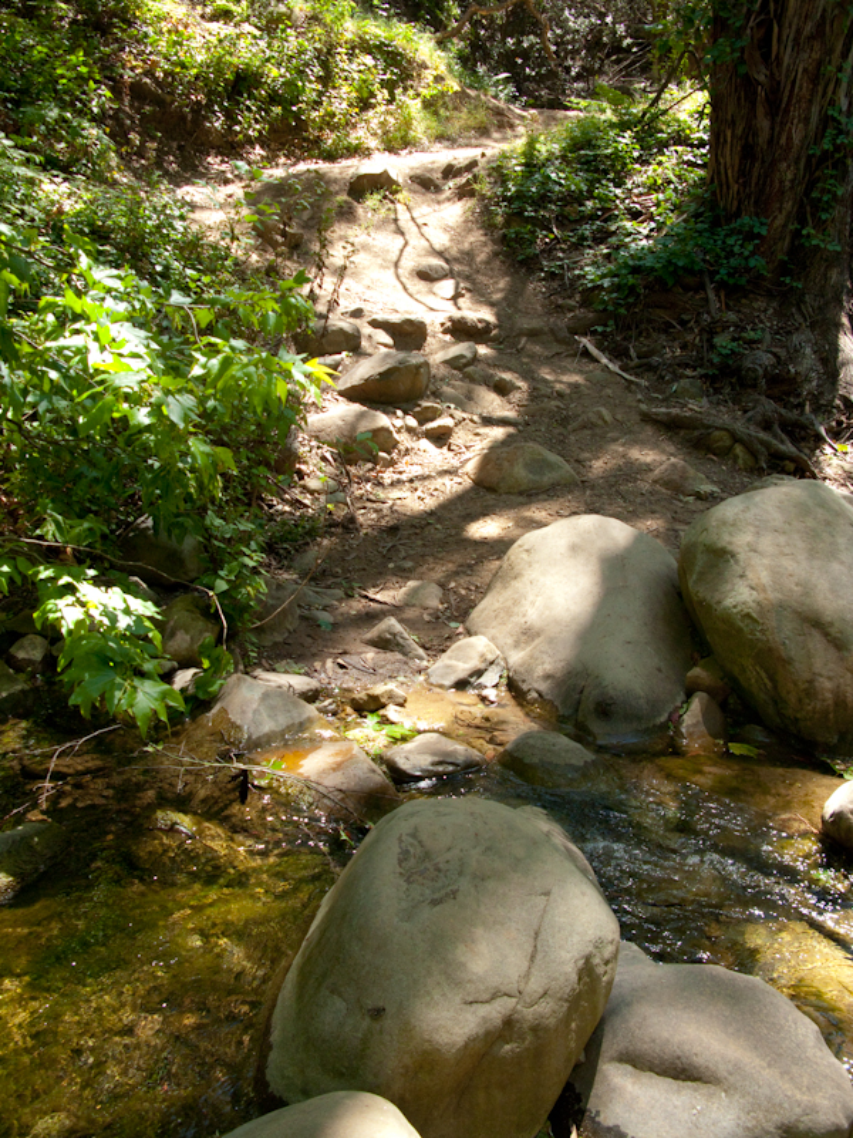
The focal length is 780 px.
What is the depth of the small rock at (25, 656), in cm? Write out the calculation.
Edges: (7, 653), (48, 653)
Actual size ≈ 19.2 cm
Apparent size = 48 − 7 = 41 px
Distance from the camera = focal length × actual size / apparent size = 780 × 19.2 / 41 = 365.3 cm
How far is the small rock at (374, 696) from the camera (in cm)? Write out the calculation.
Edges: (349, 704), (405, 692)
Actual size ≈ 28.2 cm
Apparent size = √((405 − 349)² + (704 − 692)²) = 57 px
Distance from the camera = focal length × actual size / apparent size = 780 × 28.2 / 57 = 385.9 cm
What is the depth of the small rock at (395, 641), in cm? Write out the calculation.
Edges: (363, 636), (427, 657)
Actual size ≈ 38.1 cm
Apparent size = √((427 − 363)² + (657 − 636)²) = 67 px
Distance from the camera = focal length × actual size / apparent size = 780 × 38.1 / 67 = 443.6 cm
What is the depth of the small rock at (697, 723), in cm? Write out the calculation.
Edges: (701, 691), (700, 754)
Actual size ≈ 30.3 cm
Apparent size = √((701 − 700)² + (754 − 691)²) = 63 px
Distance from the camera = focal length × actual size / apparent size = 780 × 30.3 / 63 = 375.1 cm
